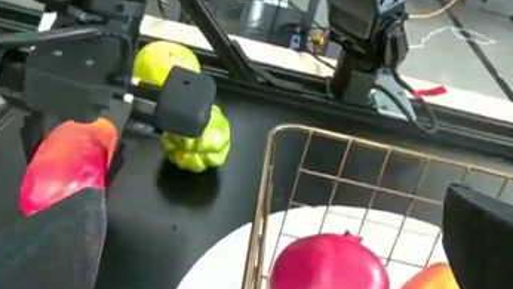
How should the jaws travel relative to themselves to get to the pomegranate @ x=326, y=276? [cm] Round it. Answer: 4 centimetres right, 14 centimetres down and 15 centimetres forward.
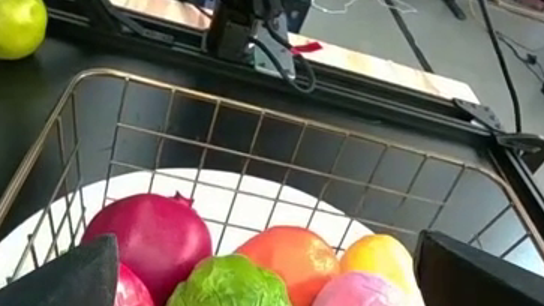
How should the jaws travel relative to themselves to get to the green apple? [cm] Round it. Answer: 22 centimetres left, 4 centimetres up and 37 centimetres forward.
